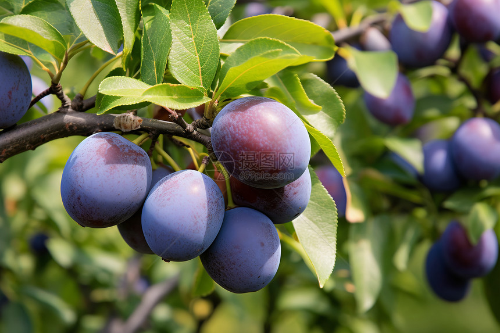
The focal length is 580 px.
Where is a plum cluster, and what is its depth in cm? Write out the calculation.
Location: (197, 196)
Opposite edges: (63, 201), (310, 186)
Size in the image = √((310 - 63)² + (201 - 186)²) = 247 px
Real size ≈ 11.7 cm
Depth = focal length × real size / size in the image = 580 × 11.7 / 247 = 27.5 cm
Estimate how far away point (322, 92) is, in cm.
33.1
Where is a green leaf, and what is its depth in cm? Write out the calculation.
Location: (318, 231)
Opposite edges: (311, 168), (322, 286)
Size in the image = √((322 - 311)² + (286 - 168)²) = 119 px
Real size ≈ 6.3 cm
Depth = focal length × real size / size in the image = 580 × 6.3 / 119 = 30.7 cm
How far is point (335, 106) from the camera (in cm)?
32.3
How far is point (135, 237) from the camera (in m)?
0.303
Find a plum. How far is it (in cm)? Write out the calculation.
Location: (260, 142)
Opposite edges: (216, 116), (306, 168)
Size in the image = √((306 - 216)² + (168 - 116)²) = 104 px
Real size ≈ 4.7 cm
Depth = focal length × real size / size in the image = 580 × 4.7 / 104 = 26.2 cm
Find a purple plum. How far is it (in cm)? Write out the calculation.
Location: (275, 198)
Opposite edges: (232, 197), (309, 199)
Size in the image = √((309 - 232)² + (199 - 197)²) = 77 px
Real size ≈ 3.8 cm
Depth = focal length × real size / size in the image = 580 × 3.8 / 77 = 28.6 cm
